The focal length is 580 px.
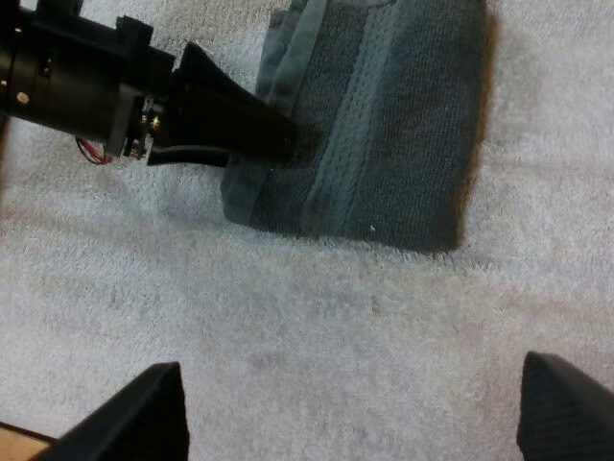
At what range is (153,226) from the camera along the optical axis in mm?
354

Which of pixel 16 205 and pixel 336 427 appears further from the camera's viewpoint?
pixel 16 205

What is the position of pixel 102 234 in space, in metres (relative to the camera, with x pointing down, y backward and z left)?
(-0.003, -0.372, 0.134)

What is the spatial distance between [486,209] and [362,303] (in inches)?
2.96

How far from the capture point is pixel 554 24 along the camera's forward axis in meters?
0.261

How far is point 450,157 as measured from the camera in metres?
0.267

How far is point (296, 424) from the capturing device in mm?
303

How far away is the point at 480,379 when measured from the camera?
26.5 centimetres

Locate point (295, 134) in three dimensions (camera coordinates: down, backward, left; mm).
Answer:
(-55, -306, 10)

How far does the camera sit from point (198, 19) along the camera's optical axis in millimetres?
356

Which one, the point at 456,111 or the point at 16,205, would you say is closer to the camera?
the point at 456,111

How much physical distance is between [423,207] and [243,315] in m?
0.117

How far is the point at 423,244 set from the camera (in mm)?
277

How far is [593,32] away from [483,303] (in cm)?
12.7

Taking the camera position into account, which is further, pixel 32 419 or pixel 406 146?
pixel 32 419

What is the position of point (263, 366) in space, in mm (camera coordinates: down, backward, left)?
(68, -314, 27)

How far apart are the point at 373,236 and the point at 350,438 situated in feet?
0.329

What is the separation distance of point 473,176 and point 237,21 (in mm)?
167

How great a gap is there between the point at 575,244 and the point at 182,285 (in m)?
0.211

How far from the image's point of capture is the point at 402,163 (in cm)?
27.5

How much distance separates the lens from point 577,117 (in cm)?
25.5
